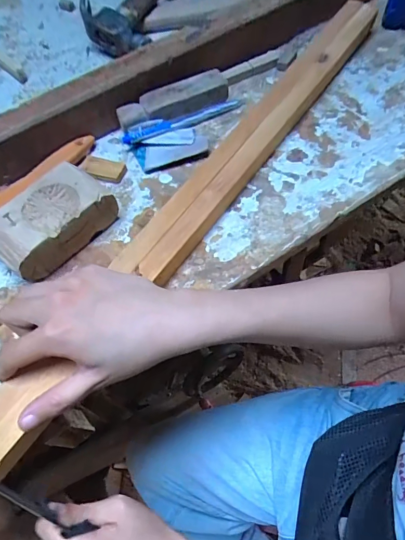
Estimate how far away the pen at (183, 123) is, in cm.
39.5
